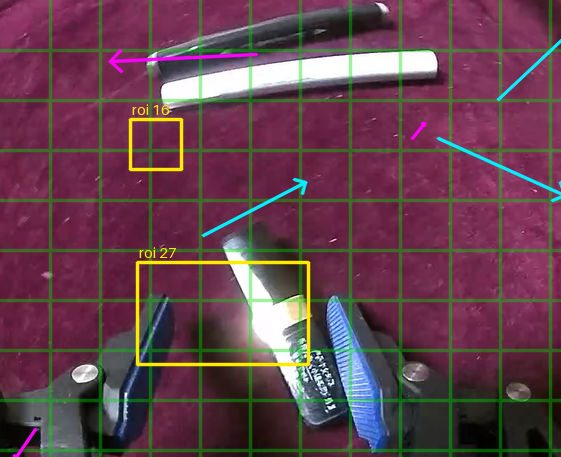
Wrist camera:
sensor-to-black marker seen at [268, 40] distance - 183 millimeters
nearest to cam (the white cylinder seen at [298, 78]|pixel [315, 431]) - pixel [315, 431]
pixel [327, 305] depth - 128 millimeters
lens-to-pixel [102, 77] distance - 202 millimeters
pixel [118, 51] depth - 213 millimeters
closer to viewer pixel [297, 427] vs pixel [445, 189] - pixel [297, 427]
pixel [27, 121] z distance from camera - 196 millimeters
